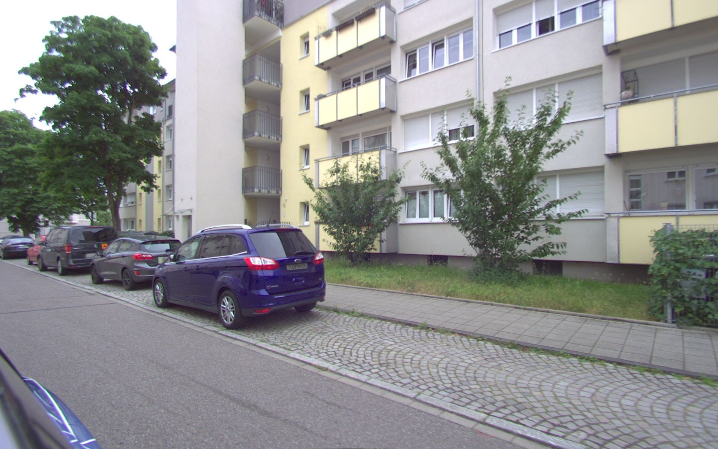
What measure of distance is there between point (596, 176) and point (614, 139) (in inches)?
55.4

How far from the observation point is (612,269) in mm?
10308

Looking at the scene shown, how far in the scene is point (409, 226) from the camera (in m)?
14.4

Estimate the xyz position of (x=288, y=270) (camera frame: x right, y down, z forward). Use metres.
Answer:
(-1.06, 0.74, 6.06)

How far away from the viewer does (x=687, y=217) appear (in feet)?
31.7

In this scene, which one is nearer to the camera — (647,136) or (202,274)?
(202,274)

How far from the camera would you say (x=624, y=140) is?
9.41m

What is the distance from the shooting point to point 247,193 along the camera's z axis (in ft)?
62.3

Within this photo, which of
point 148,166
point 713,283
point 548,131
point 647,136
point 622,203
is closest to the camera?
point 713,283

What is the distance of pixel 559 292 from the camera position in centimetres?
728

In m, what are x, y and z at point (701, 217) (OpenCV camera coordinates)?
(7.87, -0.12, 8.44)

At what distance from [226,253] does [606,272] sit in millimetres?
10110

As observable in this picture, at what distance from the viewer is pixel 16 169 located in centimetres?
4653

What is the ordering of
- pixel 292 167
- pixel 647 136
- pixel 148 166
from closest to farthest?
pixel 647 136 < pixel 292 167 < pixel 148 166

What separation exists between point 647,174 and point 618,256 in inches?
105

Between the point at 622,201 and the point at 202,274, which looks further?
the point at 622,201

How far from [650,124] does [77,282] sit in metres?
17.8

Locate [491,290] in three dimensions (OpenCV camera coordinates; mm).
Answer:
(3037, 1446, 8195)

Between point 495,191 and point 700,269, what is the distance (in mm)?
4029

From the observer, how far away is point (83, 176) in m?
25.5

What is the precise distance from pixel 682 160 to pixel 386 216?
313 inches

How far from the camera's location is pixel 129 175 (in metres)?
26.8

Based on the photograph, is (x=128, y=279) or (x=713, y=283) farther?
(x=128, y=279)
